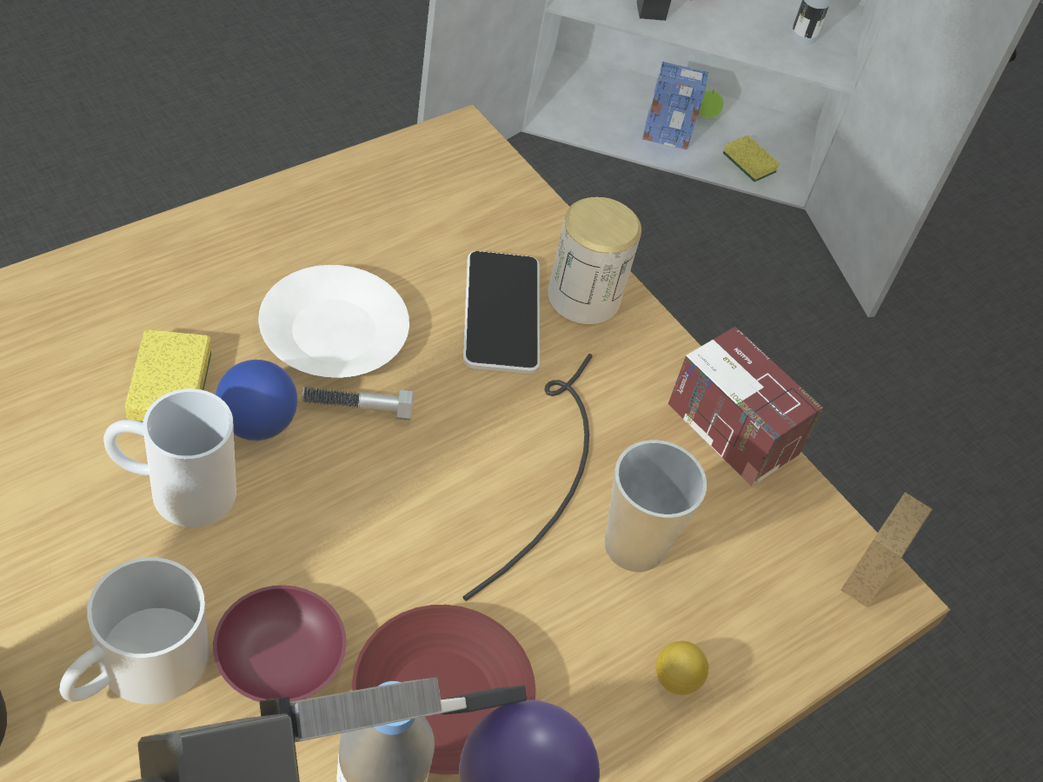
With the bottle @ <387, 752> as zero, what's the depth of the surface at <156, 666> in cm? Leave out the unit.
Answer:
12.8
is the surface at <207, 373> behind the ball @ <681, 667> depth-wise
Answer:
yes
Which has the larger distance to the camera, the surface at <953, 633> or the mug @ <180, 477>?
Answer:
surface at <953, 633>
From the camera's point of view, which is nearer: the surface at <311, 277> or the surface at <618, 632>?
Answer:
surface at <618, 632>
From where this photo was taken, how far away is the surface at <573, 399> in cm? Leave out the unit.
Answer:
125.5
